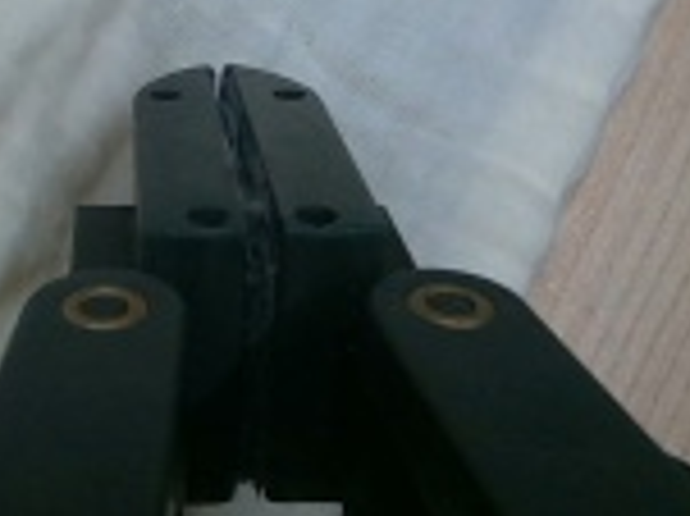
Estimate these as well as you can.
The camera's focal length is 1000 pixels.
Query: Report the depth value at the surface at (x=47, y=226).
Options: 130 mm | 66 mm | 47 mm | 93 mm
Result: 93 mm
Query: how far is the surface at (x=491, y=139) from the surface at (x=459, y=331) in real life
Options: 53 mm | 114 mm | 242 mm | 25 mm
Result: 53 mm
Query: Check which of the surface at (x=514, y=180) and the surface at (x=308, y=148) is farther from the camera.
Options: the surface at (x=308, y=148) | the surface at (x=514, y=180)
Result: the surface at (x=514, y=180)
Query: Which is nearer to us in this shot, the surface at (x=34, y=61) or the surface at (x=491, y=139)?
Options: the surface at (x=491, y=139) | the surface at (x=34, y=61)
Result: the surface at (x=34, y=61)
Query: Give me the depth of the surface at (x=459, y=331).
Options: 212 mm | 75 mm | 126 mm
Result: 75 mm
